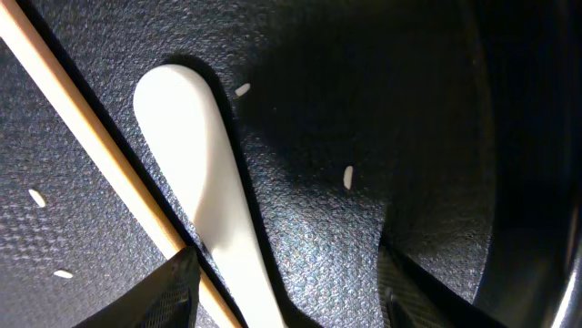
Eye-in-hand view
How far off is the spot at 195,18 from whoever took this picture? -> About 7.7 centimetres
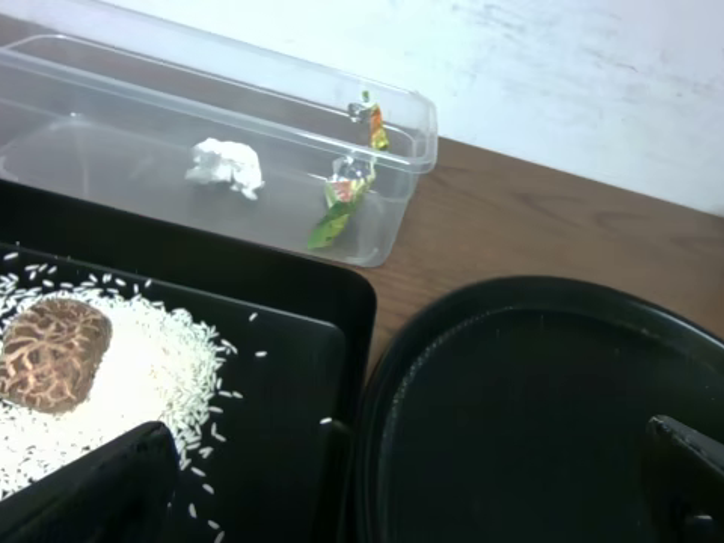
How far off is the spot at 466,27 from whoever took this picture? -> About 52.2 centimetres
